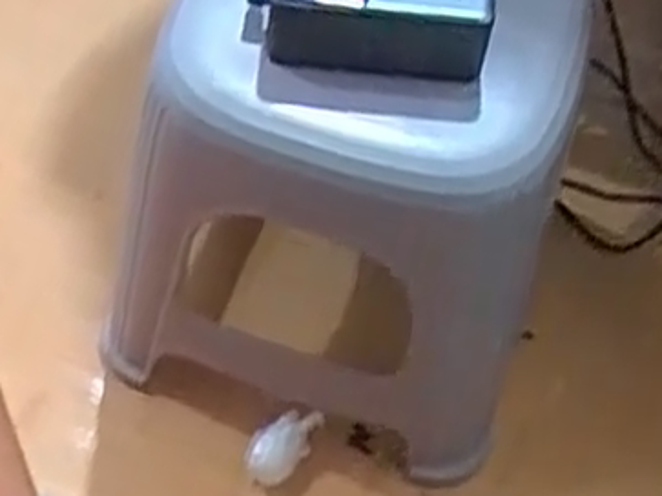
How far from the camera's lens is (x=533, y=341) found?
104.9 centimetres

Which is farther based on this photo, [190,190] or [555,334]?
[555,334]

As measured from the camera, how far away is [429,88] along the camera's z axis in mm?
774

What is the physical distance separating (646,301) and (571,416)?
117 millimetres

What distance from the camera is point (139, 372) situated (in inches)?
37.96

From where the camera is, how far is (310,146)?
2.495 feet

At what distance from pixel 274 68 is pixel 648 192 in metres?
0.487

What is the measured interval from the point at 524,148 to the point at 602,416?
36.1cm

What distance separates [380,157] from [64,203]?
455 millimetres

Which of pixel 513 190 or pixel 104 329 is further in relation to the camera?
pixel 104 329

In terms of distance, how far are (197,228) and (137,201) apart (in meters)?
0.085

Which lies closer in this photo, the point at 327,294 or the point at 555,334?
the point at 327,294

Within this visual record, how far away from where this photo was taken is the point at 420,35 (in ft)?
2.603

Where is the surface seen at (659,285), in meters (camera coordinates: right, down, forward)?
(0.280, 0.032, 1.042)

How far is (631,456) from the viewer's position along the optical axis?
101.2 cm

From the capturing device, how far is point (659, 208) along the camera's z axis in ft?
3.801

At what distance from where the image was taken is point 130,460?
93.7 cm

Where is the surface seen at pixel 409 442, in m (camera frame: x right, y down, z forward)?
(0.057, 0.142, 0.887)

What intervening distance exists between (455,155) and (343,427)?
0.256m

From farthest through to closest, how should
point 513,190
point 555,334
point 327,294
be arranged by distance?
point 555,334 > point 327,294 > point 513,190

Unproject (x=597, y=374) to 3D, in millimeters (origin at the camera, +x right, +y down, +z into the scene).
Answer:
(226, 108, 1037)

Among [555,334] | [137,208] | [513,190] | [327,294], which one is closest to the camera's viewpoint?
[513,190]

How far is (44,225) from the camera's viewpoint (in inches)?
42.90
